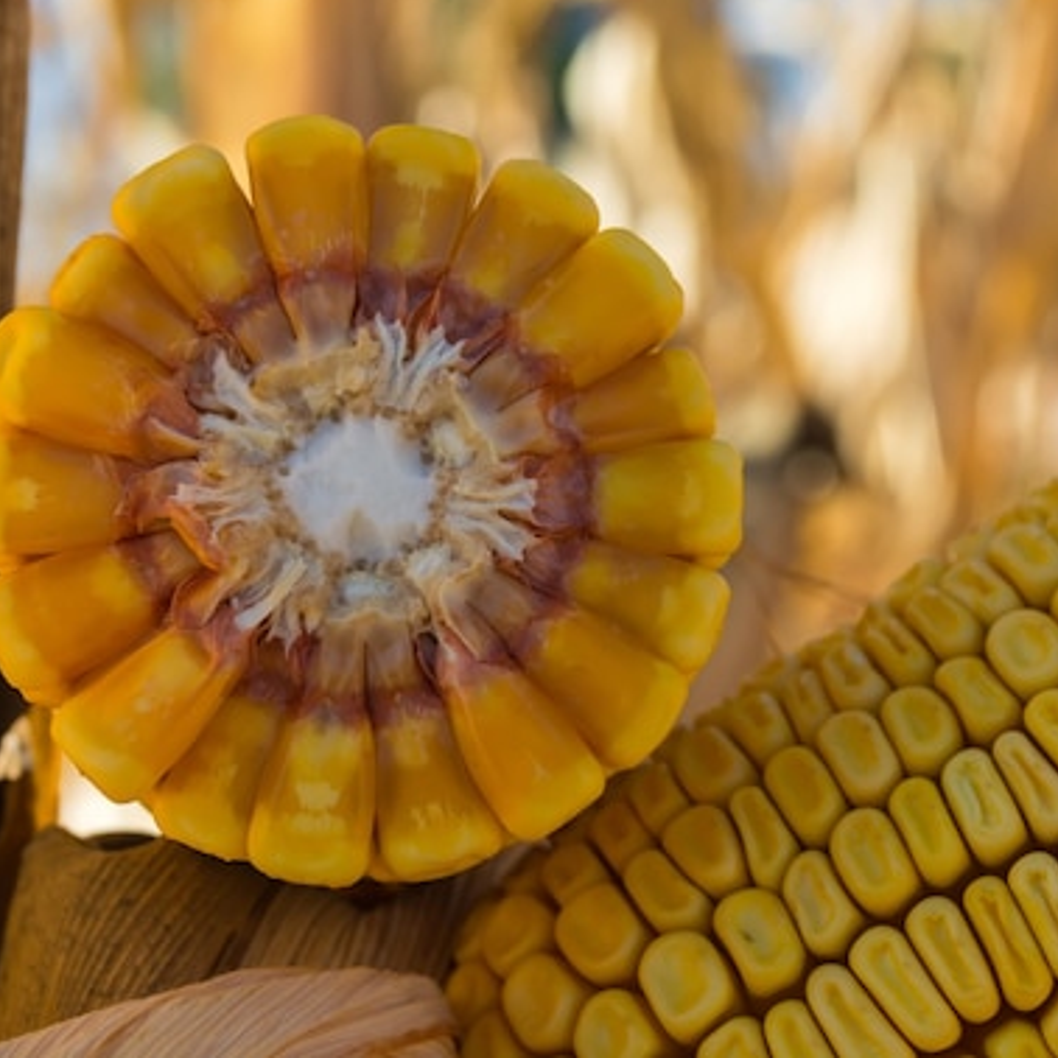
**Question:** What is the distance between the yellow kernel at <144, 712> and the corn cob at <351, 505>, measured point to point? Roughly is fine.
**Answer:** 19 mm

